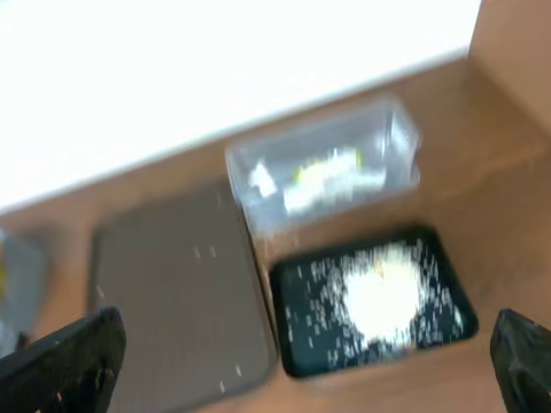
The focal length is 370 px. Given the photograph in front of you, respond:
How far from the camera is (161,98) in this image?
756 mm

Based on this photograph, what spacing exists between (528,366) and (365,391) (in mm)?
470

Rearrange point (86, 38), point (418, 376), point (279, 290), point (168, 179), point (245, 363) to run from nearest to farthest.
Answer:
point (418, 376)
point (245, 363)
point (279, 290)
point (86, 38)
point (168, 179)

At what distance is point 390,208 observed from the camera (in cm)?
64.3

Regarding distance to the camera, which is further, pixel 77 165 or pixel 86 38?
pixel 77 165

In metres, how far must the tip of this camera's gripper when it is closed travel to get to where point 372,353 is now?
0.47

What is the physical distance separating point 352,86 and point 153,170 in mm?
483

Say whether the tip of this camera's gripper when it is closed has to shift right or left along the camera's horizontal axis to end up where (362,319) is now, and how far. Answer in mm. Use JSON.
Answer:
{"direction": "right", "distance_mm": 122}

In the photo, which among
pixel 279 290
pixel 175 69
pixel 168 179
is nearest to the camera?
pixel 279 290

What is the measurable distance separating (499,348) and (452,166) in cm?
64.1

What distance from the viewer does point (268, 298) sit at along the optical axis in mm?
603

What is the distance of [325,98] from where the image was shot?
0.84 metres

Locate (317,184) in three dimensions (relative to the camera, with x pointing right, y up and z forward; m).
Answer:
(0.076, 0.040, 0.661)

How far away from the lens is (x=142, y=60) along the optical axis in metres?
0.69

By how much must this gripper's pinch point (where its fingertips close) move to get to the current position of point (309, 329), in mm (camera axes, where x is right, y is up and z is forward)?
(45, -150, 461)

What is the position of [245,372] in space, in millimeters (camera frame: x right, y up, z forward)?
(-43, -240, 543)

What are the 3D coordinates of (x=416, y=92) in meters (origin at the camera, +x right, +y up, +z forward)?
(0.307, 0.249, 0.788)

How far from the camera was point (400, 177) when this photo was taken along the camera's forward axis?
662 millimetres

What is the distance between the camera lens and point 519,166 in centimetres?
62.7

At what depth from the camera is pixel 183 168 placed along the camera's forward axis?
2.683ft

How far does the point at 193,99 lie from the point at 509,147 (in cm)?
62.0

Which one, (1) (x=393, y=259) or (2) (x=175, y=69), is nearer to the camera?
(1) (x=393, y=259)

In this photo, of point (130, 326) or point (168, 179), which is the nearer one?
point (130, 326)

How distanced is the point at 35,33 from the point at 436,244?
730 mm

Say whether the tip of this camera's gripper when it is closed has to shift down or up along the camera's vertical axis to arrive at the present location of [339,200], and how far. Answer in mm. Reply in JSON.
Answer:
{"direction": "up", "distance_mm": 46}

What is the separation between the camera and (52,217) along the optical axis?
0.82m

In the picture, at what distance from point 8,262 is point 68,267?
3.68 inches
